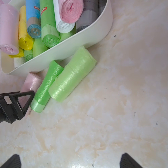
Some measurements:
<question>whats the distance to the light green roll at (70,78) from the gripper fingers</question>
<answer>~7.9 inches.</answer>
